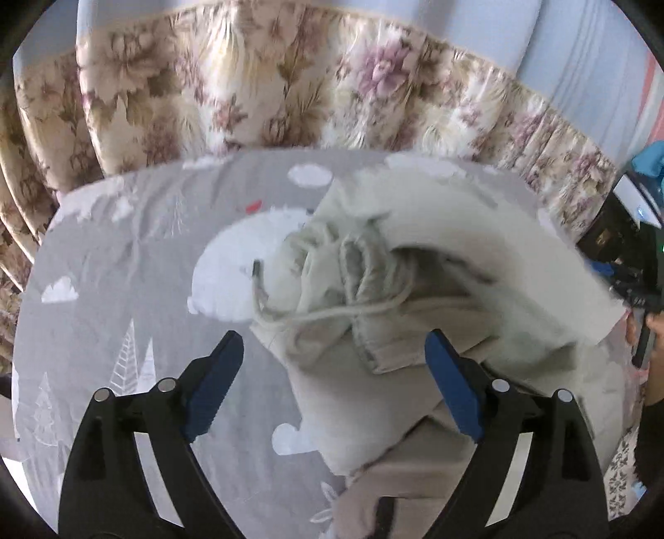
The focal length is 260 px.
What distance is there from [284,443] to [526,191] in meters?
0.71

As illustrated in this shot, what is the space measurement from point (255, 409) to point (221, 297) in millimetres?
100

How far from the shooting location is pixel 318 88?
398 mm

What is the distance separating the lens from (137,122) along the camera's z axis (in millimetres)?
278

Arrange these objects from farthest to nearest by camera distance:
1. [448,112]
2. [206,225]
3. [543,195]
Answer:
[543,195]
[448,112]
[206,225]

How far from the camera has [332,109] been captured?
1.414ft

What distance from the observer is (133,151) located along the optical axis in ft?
0.99

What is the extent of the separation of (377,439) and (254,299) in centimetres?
14.5

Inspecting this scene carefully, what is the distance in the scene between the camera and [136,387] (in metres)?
0.14

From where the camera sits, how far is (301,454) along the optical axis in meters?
0.15

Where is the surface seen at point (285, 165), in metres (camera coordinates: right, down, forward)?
(-0.065, -0.144, 0.343)

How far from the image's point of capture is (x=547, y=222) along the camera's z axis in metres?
0.42

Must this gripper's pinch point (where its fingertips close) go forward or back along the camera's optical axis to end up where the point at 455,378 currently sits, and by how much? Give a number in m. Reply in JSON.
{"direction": "back", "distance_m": 0.053}

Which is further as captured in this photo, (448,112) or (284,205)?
(448,112)

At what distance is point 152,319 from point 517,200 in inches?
25.50

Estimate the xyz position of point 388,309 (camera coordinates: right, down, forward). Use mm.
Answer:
(37, 29, 165)

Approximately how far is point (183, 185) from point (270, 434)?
307mm

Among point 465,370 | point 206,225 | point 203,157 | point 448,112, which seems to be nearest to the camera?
point 465,370

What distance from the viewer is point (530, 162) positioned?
0.57 m

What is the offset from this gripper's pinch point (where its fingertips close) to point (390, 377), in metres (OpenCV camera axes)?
(0.038, 0.036, 0.018)

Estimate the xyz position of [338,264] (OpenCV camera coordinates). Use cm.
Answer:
(0.5, -0.1, 17.7)

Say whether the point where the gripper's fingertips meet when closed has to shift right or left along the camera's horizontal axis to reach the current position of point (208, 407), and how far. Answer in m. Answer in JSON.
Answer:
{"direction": "left", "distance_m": 0.042}

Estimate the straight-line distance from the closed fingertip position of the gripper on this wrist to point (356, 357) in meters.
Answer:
0.04

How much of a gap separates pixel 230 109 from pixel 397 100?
288 mm

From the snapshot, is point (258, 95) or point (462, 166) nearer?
point (258, 95)

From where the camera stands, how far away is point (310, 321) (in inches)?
6.47

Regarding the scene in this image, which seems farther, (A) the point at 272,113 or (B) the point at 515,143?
(B) the point at 515,143
